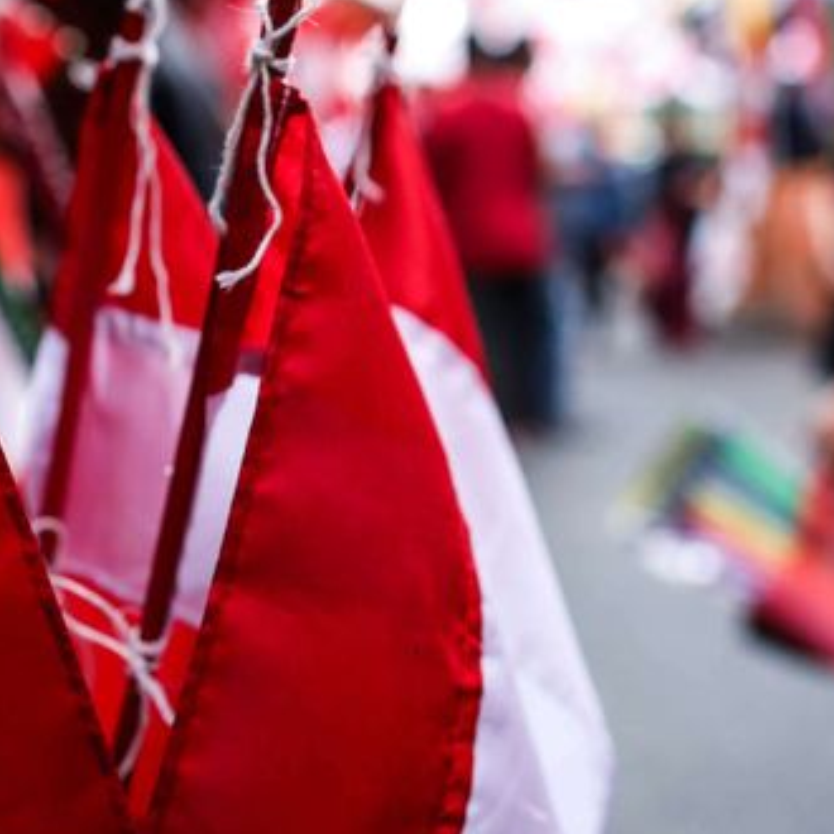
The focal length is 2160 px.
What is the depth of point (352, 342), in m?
1.259
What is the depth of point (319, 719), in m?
1.253
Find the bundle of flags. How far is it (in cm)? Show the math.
Pixel: (724, 501)
Endpoints: (653, 461), (797, 544)
Size in the image = √((797 − 653)² + (544 − 461)²) = 166 px
True size ≈ 22.1 cm
Depth = focal length × true size ÷ size in the image = 2160 × 22.1 ÷ 166 = 287.6 cm
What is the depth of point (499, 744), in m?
1.280
